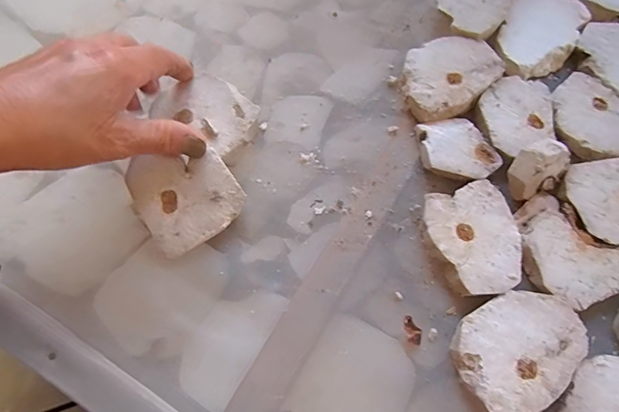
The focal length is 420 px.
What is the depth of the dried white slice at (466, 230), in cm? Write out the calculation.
Edge pixels: (475, 180), (475, 296)
Actual size ~ 7.6 cm
Size in pixels = 296 - 180 = 116 px
Distance = focal length * actual size / size in pixels = 420 * 7.6 / 116 = 27.5 cm
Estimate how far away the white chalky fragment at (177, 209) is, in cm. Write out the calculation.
Edge pixels: (141, 155), (200, 245)
Actual size ~ 7.2 cm
Size in pixels = sqrt((200 - 141)**2 + (245 - 155)**2) = 108 px
Distance = focal length * actual size / size in pixels = 420 * 7.2 / 108 = 28.0 cm
